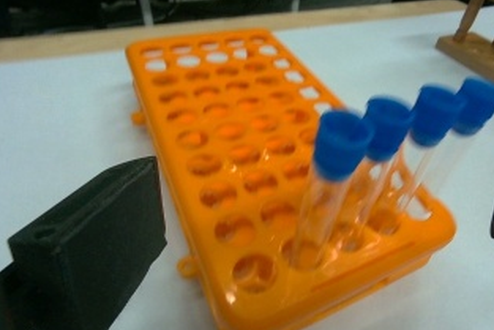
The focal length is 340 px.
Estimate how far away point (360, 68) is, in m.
0.383
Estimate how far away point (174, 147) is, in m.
0.189
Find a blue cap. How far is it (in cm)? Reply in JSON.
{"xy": [344, 135], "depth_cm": 10.2}
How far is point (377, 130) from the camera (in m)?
0.113
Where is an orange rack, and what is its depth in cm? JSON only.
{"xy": [232, 98], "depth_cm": 23.1}
